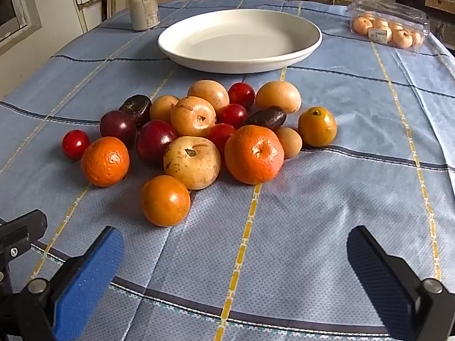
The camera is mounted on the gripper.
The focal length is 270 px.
To get the small red fruit at [75, 140] to the white plate at [247, 40], which way does it have to go in the frame: down or up?
=> up
which way does the white plate at [247, 40] move in the image to get to the orange fruit at [254, 154], up or down?
=> down
Given that the white plate at [247, 40] won't move, must the small red fruit at [75, 140] go left or right to reach it?
=> right
Horizontally in the image, is the orange fruit at [254, 154] on the left or the right of the small red fruit at [75, 140]?
=> right
Suppose the orange fruit at [254, 154] doesn't move. Would the white plate at [247, 40] have to travel farther from the camera or closer to the camera to reach it?
=> closer
which direction in depth does the small red fruit at [75, 140] travel to get to the white plate at [247, 40]: farther from the camera or closer to it?
=> farther
Is the orange fruit at [254, 154] narrower than 3.6 cm or not?
=> No
